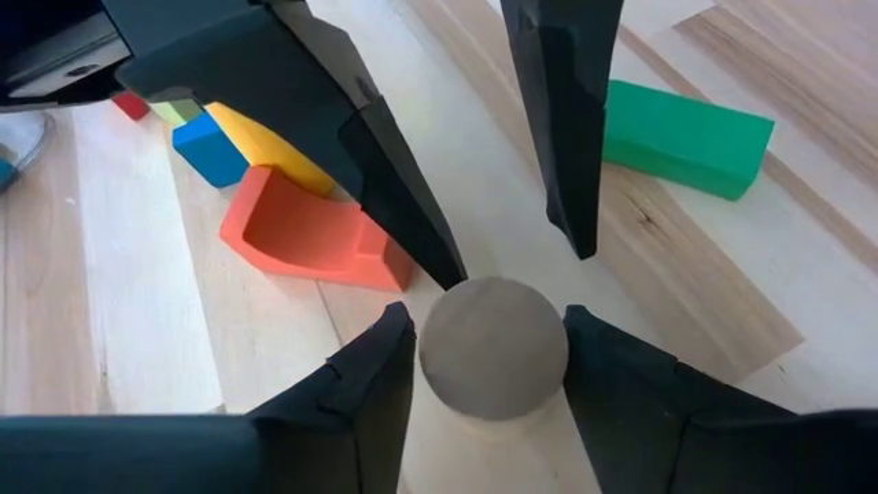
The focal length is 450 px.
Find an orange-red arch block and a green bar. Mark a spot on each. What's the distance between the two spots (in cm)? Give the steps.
Orange-red arch block: pixel (309, 238), depth: about 16.0 cm
Green bar: pixel (682, 136), depth: about 15.8 cm
Offset in the image plane: about 13.9 cm
Depth offset = 16.0 - 15.8 = 0.2 cm
Total distance = sqrt(offset in the image plane^2 + depth offset^2) = sqrt(13.9^2 + 0.2^2) = 13.9 cm
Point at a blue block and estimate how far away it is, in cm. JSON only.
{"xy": [210, 148], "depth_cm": 17.6}
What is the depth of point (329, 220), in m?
0.163
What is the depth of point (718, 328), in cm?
14.1
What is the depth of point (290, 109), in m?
0.079
